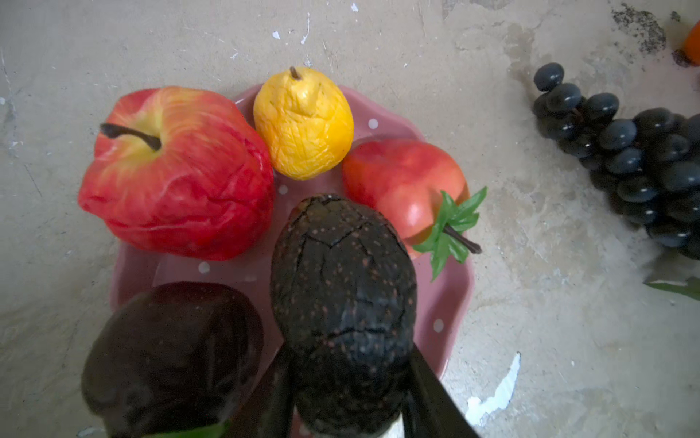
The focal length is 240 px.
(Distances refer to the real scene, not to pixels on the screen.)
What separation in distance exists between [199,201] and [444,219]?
103mm

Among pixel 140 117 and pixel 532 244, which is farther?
pixel 532 244

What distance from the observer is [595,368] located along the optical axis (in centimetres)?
16.0

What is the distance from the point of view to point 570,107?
0.172 m

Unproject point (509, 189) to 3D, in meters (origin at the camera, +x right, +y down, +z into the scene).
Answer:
(0.121, -0.019, 0.184)

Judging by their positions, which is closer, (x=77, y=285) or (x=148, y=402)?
(x=148, y=402)

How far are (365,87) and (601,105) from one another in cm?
16.2

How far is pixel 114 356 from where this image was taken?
0.083 meters

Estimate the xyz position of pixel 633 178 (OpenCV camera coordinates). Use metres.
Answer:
(0.190, -0.024, 0.163)

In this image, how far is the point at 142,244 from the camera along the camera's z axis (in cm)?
9.9

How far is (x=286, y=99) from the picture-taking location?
0.113m

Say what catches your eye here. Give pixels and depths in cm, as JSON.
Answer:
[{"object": "red apple", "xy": [178, 174], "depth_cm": 8.6}, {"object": "dark avocado", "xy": [343, 288], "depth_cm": 7.0}, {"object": "dark purple fruit", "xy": [171, 353], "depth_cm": 8.4}, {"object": "yellow pear", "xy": [303, 123], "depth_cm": 12.1}, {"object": "fruit bowl", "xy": [450, 295], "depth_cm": 14.6}, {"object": "red strawberry", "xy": [402, 181], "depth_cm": 11.4}]

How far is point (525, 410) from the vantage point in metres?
0.151

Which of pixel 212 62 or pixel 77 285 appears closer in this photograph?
pixel 77 285

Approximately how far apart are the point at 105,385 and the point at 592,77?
365 mm

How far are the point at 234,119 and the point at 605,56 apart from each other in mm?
321

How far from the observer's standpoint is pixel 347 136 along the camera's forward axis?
13.8 centimetres

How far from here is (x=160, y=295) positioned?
3.69 inches
